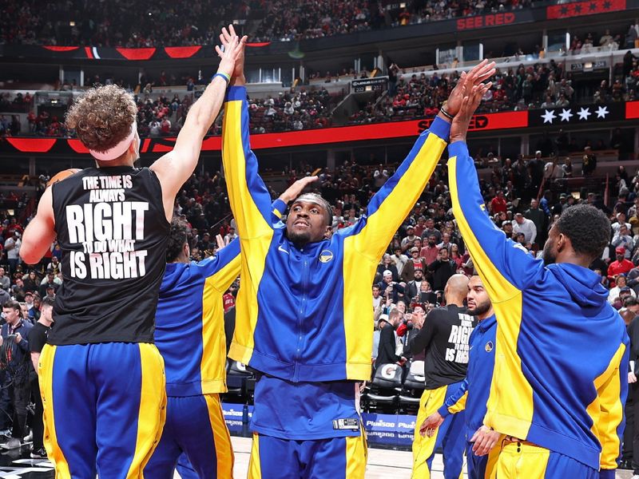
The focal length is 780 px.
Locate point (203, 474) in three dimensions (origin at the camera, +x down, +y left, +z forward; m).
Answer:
(1.35, 0.66, 4.46)

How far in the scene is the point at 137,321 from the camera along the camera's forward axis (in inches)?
121

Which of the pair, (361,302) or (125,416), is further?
(361,302)

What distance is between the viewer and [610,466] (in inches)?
138

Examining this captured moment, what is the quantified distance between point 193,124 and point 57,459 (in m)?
1.50

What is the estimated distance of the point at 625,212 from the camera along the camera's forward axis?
56.5ft

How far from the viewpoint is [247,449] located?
991 centimetres

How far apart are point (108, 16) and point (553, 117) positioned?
25.3m

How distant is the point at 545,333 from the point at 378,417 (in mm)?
7842

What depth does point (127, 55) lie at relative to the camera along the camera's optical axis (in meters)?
37.2

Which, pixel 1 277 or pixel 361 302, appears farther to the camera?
pixel 1 277

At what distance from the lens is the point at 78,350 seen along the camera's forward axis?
3.02 meters

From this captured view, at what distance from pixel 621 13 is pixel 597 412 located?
29088 mm

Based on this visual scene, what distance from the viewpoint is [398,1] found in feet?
115

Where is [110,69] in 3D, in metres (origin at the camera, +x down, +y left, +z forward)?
(-8.28, 10.19, 38.00)

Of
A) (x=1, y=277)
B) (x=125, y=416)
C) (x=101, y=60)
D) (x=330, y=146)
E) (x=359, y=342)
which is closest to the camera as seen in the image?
(x=125, y=416)

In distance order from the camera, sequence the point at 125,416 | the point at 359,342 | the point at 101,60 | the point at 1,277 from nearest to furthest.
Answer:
the point at 125,416, the point at 359,342, the point at 1,277, the point at 101,60

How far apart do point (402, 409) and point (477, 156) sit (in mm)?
17526

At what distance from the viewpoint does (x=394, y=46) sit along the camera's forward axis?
112ft

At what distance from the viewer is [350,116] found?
1236 inches

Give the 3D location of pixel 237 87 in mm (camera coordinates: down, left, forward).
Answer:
(-819, 440, 4191)

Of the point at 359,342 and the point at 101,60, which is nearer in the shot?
the point at 359,342

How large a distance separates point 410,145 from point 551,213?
1204 cm
